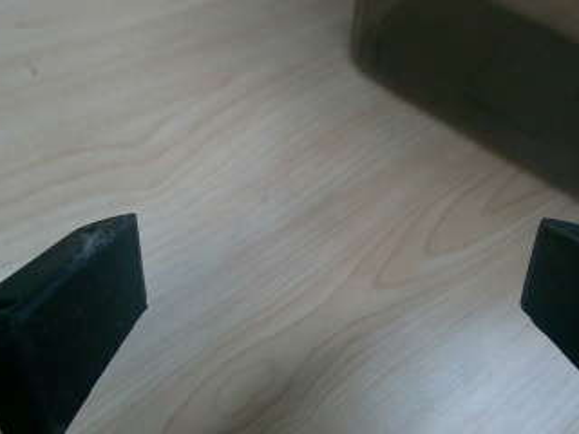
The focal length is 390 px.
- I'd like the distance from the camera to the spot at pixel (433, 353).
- 6.0 in
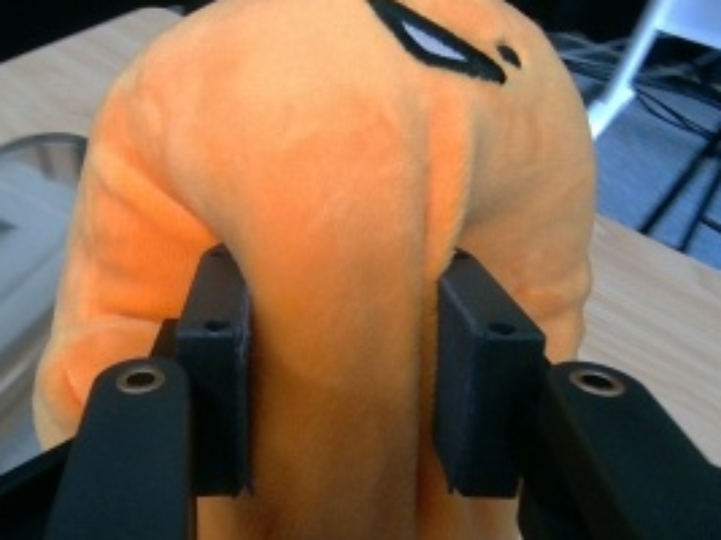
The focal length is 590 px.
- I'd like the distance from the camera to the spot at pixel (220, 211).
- 3.2 in
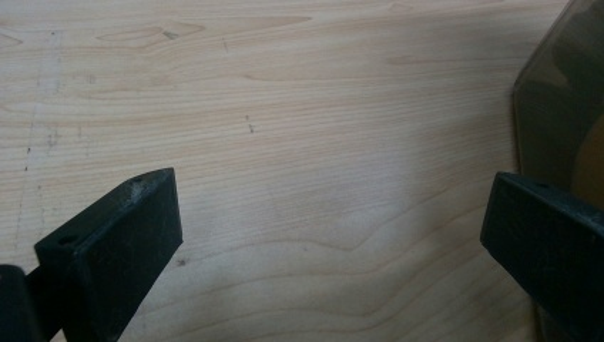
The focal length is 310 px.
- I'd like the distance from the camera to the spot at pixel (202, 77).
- 6.8 in
